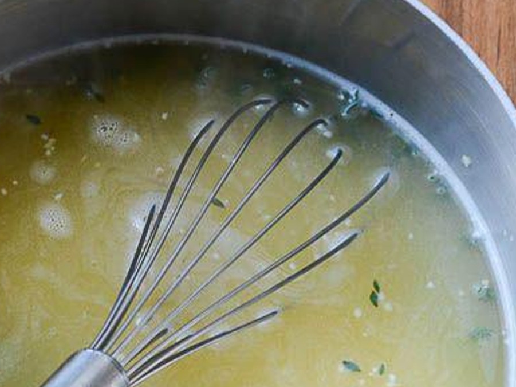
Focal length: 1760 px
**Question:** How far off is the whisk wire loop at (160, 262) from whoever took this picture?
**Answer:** 535 mm

